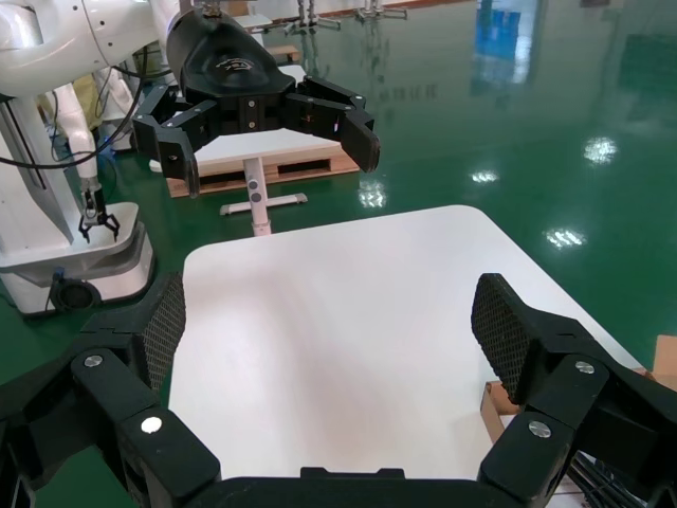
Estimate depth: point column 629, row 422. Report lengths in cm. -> 9.6
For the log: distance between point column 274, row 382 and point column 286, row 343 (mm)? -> 70
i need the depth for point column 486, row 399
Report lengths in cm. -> 52.7
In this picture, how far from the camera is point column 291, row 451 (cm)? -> 48.9
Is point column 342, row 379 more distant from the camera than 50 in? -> no
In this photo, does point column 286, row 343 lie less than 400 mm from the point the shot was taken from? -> no
